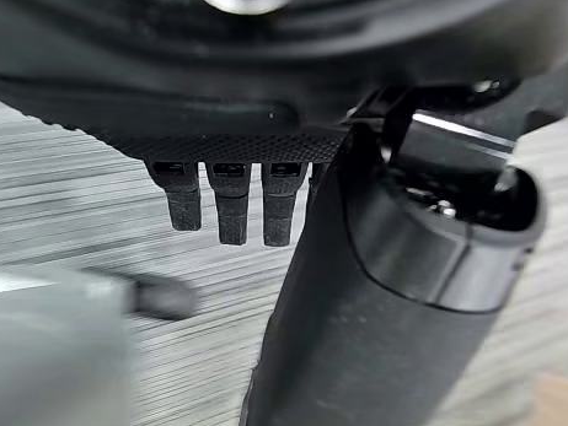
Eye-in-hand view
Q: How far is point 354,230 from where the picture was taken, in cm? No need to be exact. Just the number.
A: 6
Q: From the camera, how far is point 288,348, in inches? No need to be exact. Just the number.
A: 3
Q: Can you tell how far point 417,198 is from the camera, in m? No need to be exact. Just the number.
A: 0.06
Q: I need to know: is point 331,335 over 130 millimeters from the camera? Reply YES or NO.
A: NO
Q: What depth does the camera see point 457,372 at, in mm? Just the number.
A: 68
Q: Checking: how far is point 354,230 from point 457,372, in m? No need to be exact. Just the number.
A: 0.03
